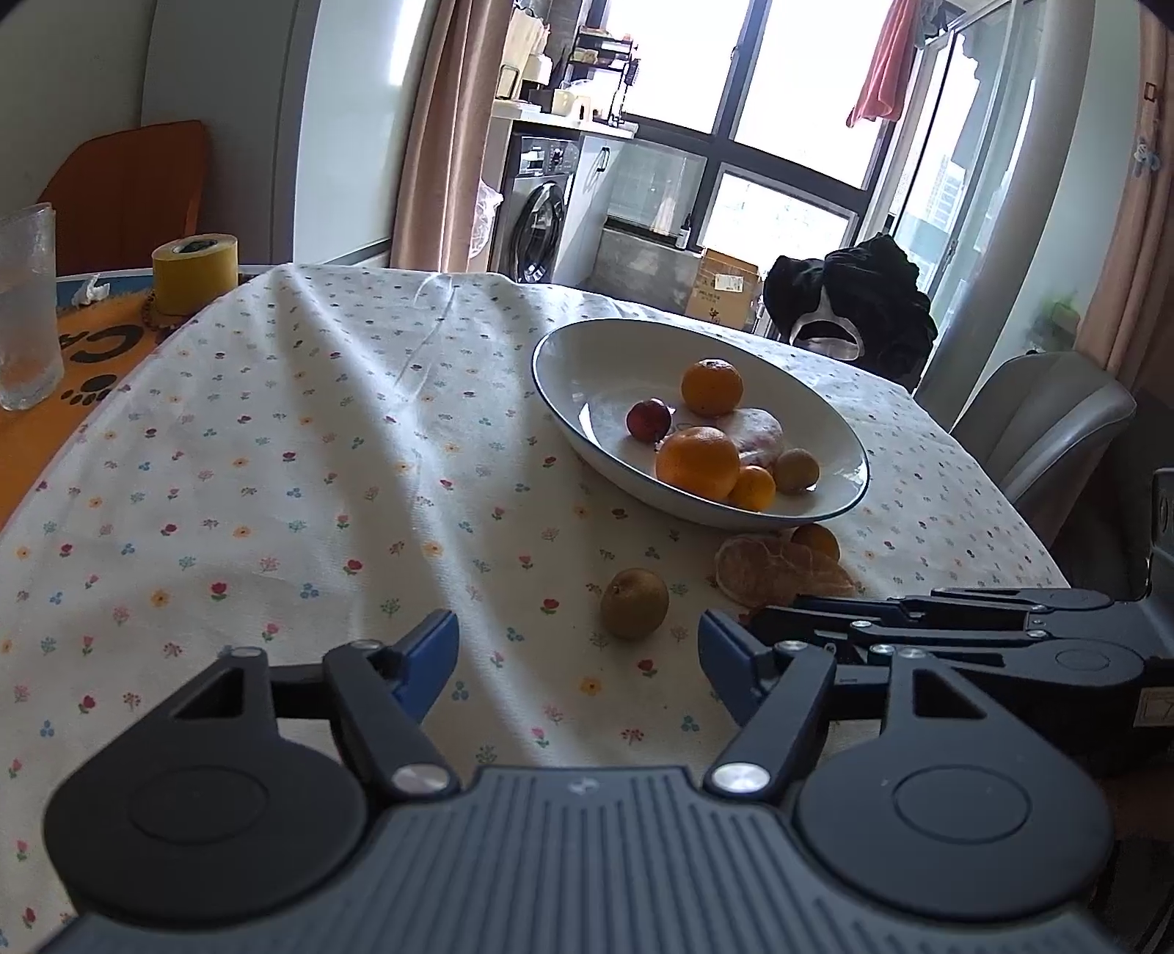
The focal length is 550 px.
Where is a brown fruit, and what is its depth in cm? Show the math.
Position in the image: (635, 604)
Opposite edges: (623, 641), (645, 570)
Apparent span = sqrt((645 - 623)**2 + (641 - 570)**2) = 74 px
Physical span ~ 2.8 cm
Depth = focal length * physical span / apparent span = 550 * 2.8 / 74 = 20.8 cm
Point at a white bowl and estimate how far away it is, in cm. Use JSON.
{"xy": [610, 352], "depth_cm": 35.5}
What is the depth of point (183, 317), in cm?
34.1
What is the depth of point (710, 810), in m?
0.05
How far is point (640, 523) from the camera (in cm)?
26.5
